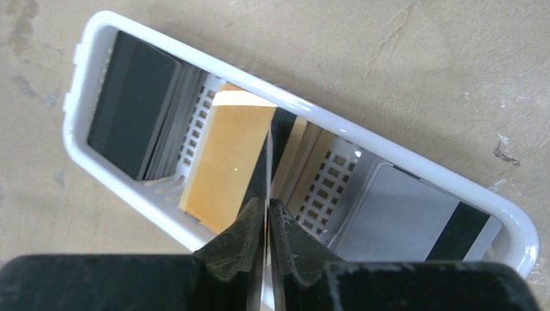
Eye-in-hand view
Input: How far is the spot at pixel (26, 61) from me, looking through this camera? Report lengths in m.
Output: ~0.308 meters.
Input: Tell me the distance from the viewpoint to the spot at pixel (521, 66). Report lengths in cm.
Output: ~16.3 centimeters.
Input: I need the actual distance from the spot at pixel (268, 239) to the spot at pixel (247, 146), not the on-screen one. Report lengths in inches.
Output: ~3.2 inches.
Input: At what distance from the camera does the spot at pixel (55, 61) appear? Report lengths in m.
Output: ~0.293 meters.
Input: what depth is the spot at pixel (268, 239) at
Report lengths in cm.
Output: ~11.9 centimeters.
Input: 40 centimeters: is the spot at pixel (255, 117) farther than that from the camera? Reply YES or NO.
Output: NO.
